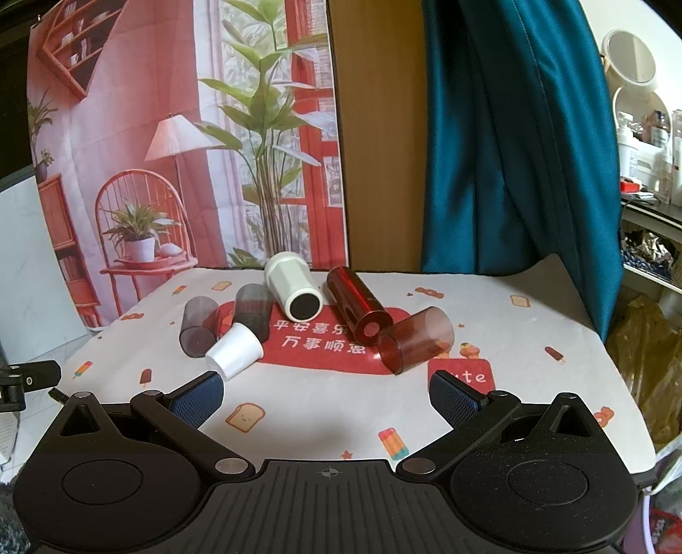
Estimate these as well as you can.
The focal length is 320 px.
If I nudge the white paper cup @ (238, 349) away from the translucent brown tumbler @ (425, 335), which way does it travel in the photo, left or right?
a) left
b) right
a

If the robot turns its camera a little to the right, does the white paper cup @ (238, 349) move toward the middle of the view?
a) yes
b) no
b

